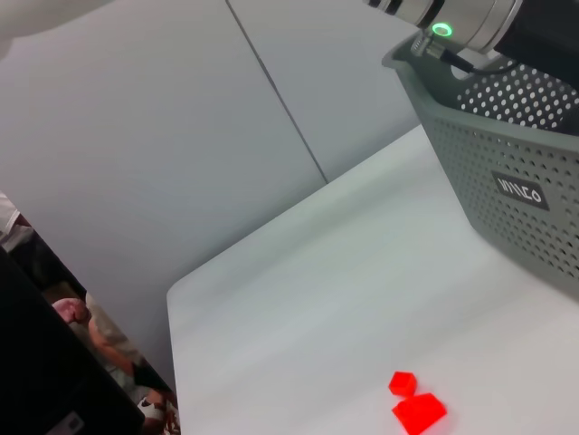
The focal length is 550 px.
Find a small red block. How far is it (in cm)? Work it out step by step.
Location: (403, 384)
Edges: (390, 382), (416, 385)
Span in pixels = sqrt((416 - 390)^2 + (385 - 382)^2) = 26 px
True span: about 1.9 cm
Distance from the camera = focal length * true span / span in pixels = 550 * 1.9 / 26 = 40.2 cm
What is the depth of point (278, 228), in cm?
79.5
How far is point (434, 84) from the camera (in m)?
0.525
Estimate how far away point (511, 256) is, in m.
0.476
